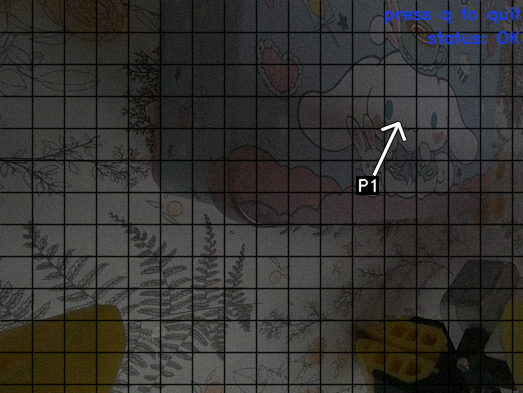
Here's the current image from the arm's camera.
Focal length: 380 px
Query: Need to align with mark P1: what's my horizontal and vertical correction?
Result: Slide 3.8 cm to the right and 2.3 cm up.
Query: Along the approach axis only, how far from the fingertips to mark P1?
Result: About 8.7 cm along the axis.
